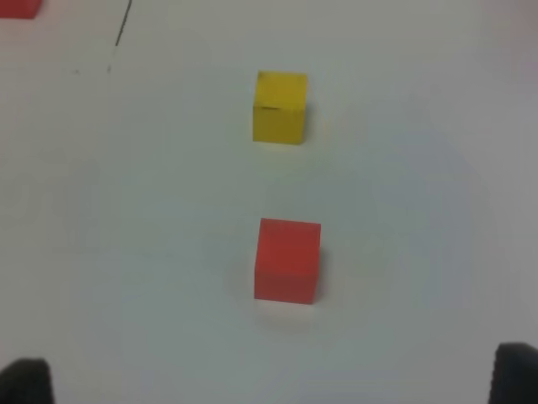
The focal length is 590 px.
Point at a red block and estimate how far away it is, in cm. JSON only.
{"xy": [288, 245], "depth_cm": 37.7}
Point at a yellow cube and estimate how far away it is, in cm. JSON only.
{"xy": [280, 103], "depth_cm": 45.2}
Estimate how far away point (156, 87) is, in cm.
52.4
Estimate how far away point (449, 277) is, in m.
0.409
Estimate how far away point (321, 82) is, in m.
0.529
